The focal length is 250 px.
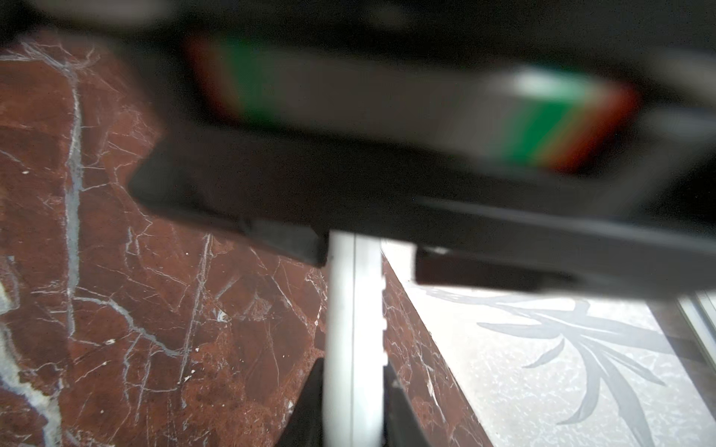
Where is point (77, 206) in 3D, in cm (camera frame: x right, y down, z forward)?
(-21.3, -1.4, 19.8)

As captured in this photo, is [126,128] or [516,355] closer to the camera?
[126,128]

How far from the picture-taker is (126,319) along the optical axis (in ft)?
0.62

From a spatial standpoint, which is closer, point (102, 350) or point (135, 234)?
point (102, 350)

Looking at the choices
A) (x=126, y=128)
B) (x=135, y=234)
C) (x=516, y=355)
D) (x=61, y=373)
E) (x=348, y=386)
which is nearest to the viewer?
(x=348, y=386)

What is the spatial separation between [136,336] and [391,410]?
0.21m

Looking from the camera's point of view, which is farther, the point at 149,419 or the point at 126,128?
the point at 126,128

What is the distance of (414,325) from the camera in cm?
51.2

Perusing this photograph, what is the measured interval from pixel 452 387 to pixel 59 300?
598mm

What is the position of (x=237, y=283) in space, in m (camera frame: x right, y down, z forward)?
(-0.118, 0.058, 0.269)

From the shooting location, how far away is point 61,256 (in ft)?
0.59

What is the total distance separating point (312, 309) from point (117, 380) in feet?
0.63

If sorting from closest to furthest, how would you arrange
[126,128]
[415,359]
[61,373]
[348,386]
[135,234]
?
[348,386]
[61,373]
[135,234]
[126,128]
[415,359]

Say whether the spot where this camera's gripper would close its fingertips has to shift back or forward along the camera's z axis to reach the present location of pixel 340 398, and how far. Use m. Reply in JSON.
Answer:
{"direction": "back", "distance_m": 0.029}

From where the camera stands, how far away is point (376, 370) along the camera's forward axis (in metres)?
0.07

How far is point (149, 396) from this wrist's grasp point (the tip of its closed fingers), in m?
0.18

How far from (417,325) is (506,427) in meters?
0.31

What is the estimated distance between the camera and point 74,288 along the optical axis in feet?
0.58

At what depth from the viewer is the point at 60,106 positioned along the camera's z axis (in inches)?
8.65

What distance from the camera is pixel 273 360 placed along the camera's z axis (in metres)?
0.26

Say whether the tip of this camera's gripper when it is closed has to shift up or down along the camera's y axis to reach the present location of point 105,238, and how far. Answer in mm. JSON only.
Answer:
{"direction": "up", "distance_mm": 41}

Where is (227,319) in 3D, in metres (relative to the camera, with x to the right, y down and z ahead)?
(-0.117, 0.086, 0.245)

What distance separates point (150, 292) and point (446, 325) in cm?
55.2

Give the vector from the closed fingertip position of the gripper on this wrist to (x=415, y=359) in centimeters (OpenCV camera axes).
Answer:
(12.3, 17.9, 36.5)

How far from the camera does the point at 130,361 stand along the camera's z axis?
182 mm

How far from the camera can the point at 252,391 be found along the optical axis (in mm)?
233

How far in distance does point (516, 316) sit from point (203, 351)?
0.55 m
